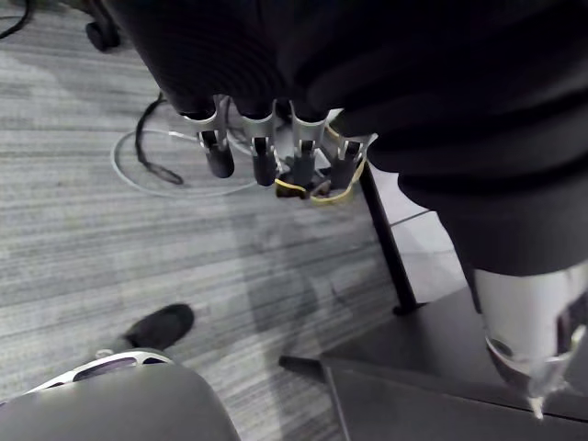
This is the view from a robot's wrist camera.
Estimate the true distance between the point at (245, 107) and the point at (84, 286). Report lengths in centimetres. 59.8 cm
I need the depth offset of the point at (154, 127) relative to the point at (245, 107), please. Report lengths in centimetres. 57.3 cm
Which is nearest the camera out of the point at (230, 191) and the point at (84, 286)? the point at (84, 286)
So how far away from us is the point at (371, 317) in this picture? Report lengths in centimetres. 82.5 cm
What's the camera's distance to the point at (125, 226)? Report lengths in centimetres. 59.5 cm
